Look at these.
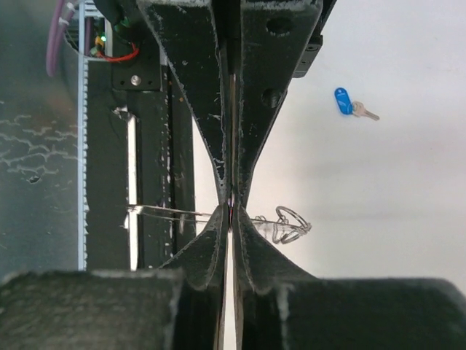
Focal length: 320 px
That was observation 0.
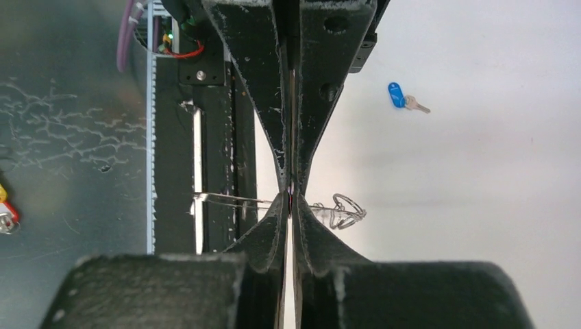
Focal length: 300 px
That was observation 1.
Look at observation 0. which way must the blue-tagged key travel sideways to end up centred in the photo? left
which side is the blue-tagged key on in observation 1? right
